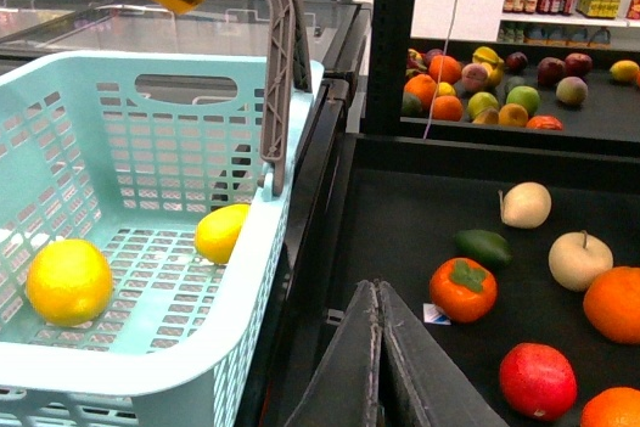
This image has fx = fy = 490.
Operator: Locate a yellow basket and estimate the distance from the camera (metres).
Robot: Not visible.
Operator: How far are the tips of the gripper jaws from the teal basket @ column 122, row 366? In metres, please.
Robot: 0.107 m.
